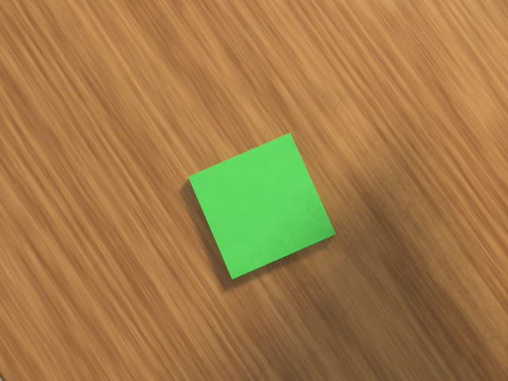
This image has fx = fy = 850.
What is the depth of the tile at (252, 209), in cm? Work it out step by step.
Actual size: about 6.1 cm
Edges: (210, 228), (312, 183)
Size in pixels = sqrt((312 - 210)^2 + (228 - 183)^2) = 111 px
Depth = focal length * actual size / size in pixels = 850 * 6.1 / 111 = 46.7 cm
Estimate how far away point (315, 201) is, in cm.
46.5
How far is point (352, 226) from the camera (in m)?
0.467
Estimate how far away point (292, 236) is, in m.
0.462
